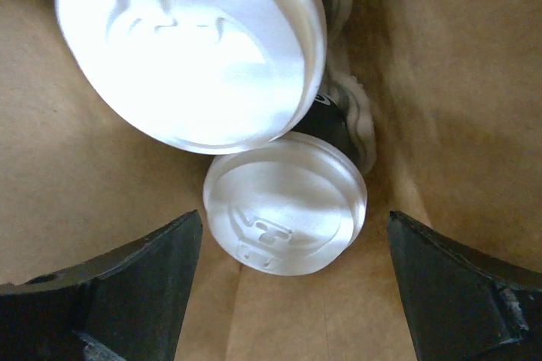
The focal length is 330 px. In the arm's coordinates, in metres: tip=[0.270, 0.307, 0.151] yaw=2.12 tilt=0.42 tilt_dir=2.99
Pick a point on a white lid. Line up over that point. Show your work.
White lid: pixel (286, 193)
Going straight down, the gripper lands at: (288, 206)
Gap right in the picture ≈ 0.000 m
Gap up in the picture ≈ 0.007 m
Picture right, in the arm's axes = (cos(yaw), sin(yaw)) = (cos(2.12), sin(2.12)) = (-0.522, 0.853)
Picture up, in the arm's axes = (-sin(yaw), cos(yaw)) = (-0.853, -0.522)
Move = gap right × picture right + gap up × picture up = 0.000 × (-0.522, 0.853) + 0.007 × (-0.853, -0.522) = (-0.006, -0.004) m
Target = tip + move = (0.270, 0.307) + (-0.006, -0.004) = (0.264, 0.303) m
Length of the move = √((-0.006)² + (-0.004)²) = 0.007 m
Already lined up (within 0.02 m)? 0.007 < 0.02, so yes
